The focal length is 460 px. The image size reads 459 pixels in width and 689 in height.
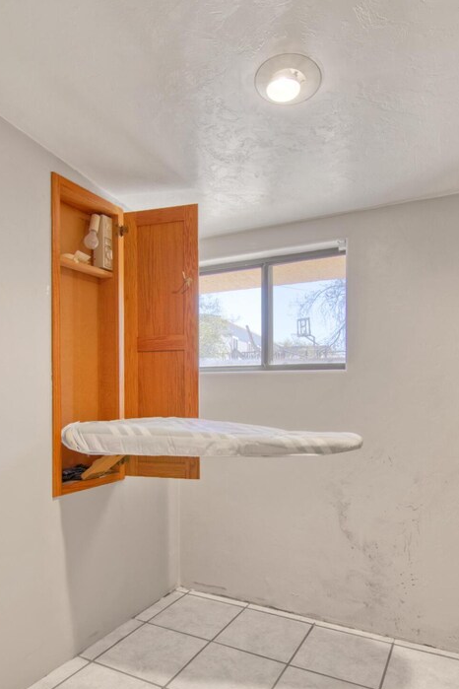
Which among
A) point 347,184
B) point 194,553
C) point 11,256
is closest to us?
point 11,256

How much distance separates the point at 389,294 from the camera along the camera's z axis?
251 centimetres

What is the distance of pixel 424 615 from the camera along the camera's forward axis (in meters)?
2.24

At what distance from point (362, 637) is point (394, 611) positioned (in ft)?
0.70

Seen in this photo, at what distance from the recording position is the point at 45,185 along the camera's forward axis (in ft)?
6.83

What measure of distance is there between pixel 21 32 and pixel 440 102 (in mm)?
1372

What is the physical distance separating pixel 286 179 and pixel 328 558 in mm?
2026

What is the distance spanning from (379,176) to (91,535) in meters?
2.23

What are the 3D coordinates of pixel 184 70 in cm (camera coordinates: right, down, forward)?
(-15, -87, 158)

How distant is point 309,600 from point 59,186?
252cm

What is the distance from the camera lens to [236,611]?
254 cm

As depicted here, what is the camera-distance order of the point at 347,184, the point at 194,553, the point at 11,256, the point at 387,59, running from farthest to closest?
the point at 194,553
the point at 347,184
the point at 11,256
the point at 387,59

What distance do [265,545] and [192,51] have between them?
95.5 inches

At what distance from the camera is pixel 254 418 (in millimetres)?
2786

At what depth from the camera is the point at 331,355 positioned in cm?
275

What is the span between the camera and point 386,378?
8.13 feet

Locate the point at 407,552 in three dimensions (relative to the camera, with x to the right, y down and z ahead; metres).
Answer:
(0.93, 1.09, 2.32)

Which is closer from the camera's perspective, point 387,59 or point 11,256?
point 387,59

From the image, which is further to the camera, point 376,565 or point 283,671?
point 376,565

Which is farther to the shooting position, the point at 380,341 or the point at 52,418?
the point at 380,341

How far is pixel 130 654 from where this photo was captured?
79.9 inches

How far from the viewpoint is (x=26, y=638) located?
1.78 metres

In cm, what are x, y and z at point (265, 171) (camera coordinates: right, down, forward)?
(17, -80, 224)
